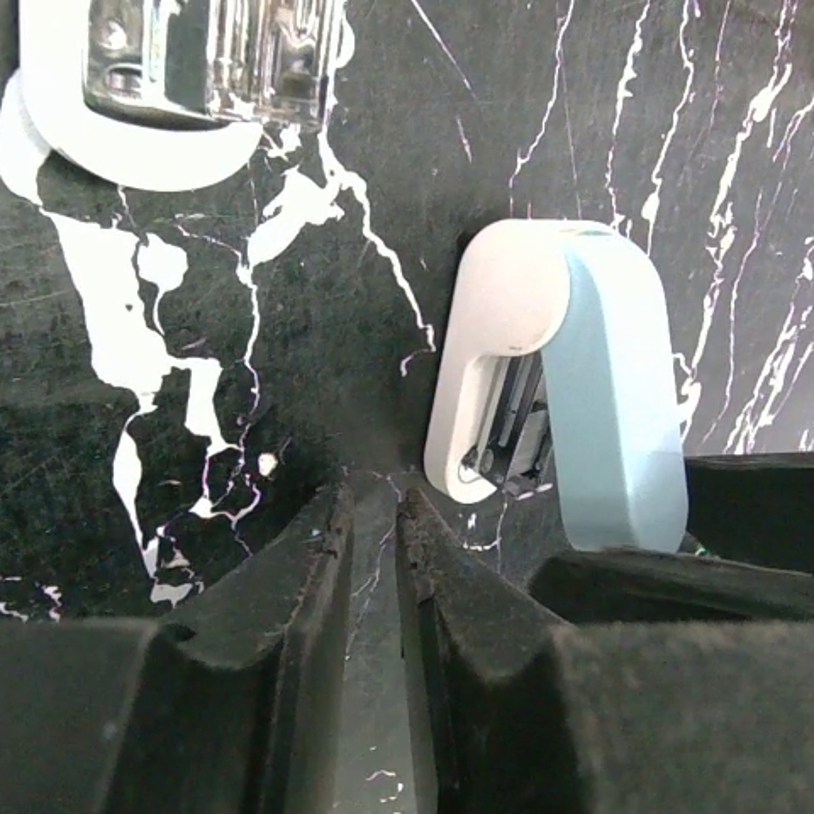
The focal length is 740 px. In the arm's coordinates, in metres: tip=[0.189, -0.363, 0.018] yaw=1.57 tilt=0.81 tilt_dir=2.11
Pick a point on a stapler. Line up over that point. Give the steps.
Stapler: at (557, 402)
Spot straight below the gripper: (351, 489)
Offset right in the image ≈ 0.025 m
Offset up in the image ≈ 0.023 m
Image right, in the arm's axes = (cos(yaw), sin(yaw)) = (cos(1.57), sin(1.57)) = (0.001, 1.000)
Image up, in the arm's axes = (-sin(yaw), cos(yaw)) = (-1.000, 0.001)
Move = offset right * image right + offset up * image up = 0.025 * (0.001, 1.000) + 0.023 * (-1.000, 0.001) = (-0.023, 0.025) m
Goal = tip + move = (0.189, -0.363) + (-0.023, 0.025) = (0.166, -0.338) m
Length of the move = sqrt((-0.023)^2 + 0.025^2) = 0.034 m
Lined up before the move (within 0.02 m)? 0.034 >= 0.02, so no
